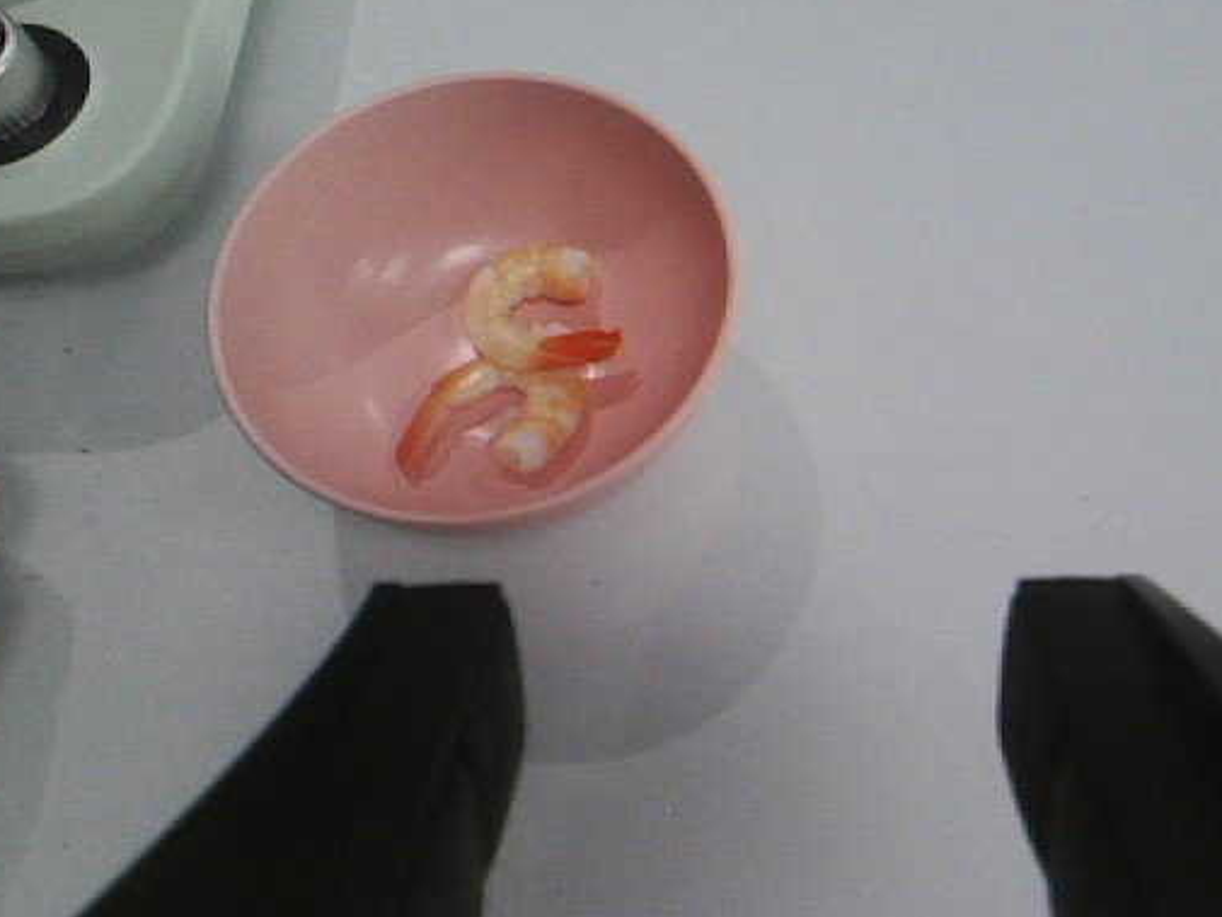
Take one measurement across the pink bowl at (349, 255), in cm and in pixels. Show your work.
Physical size ≈ 13.1 cm
Edge pixels: (211, 302), (731, 302)
Size in pixels = 731 - 211 = 520 px
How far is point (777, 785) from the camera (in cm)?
31.0
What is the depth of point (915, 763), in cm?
31.2
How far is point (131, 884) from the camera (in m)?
0.08
